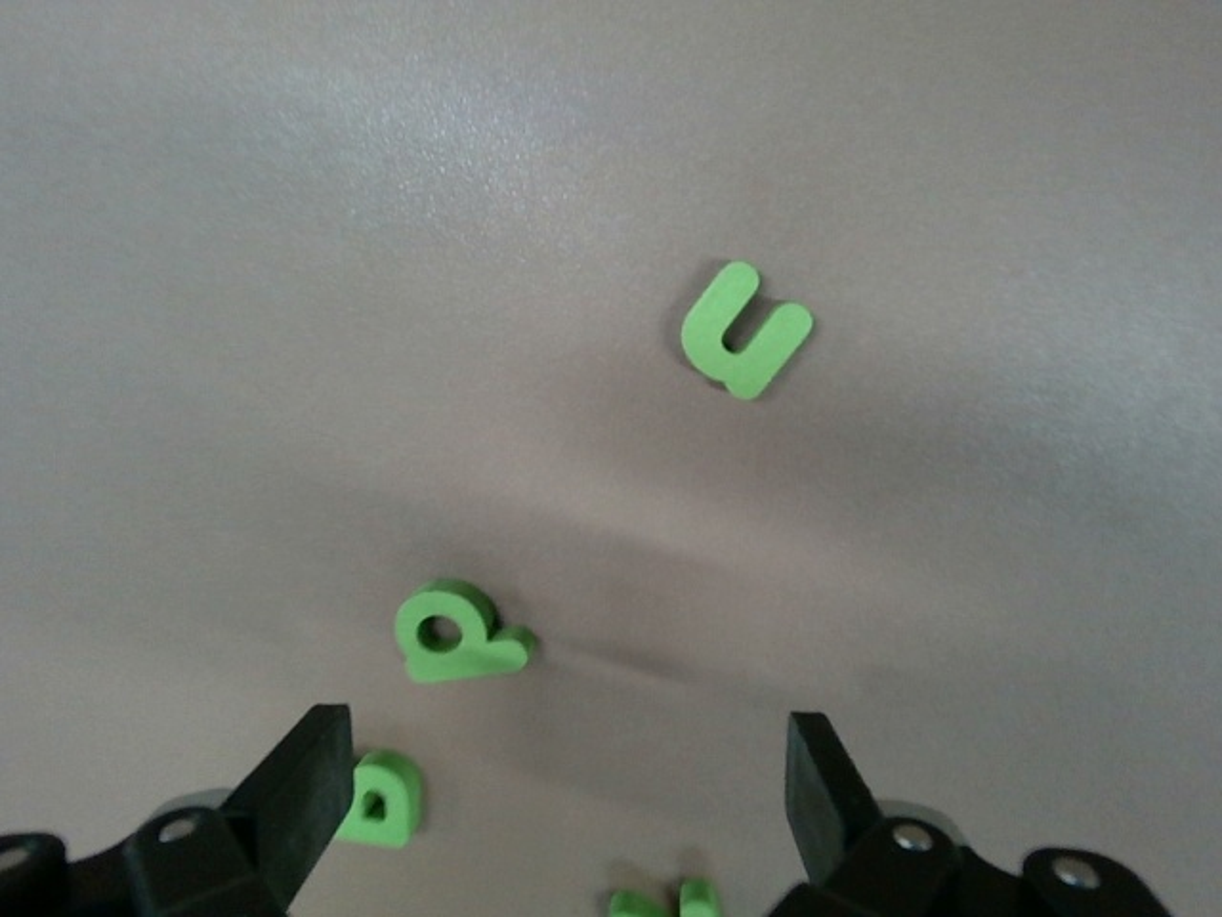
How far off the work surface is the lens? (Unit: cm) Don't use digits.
seventeen centimetres
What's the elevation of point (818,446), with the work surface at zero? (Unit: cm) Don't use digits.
zero centimetres
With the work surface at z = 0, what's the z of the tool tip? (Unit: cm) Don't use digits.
three centimetres
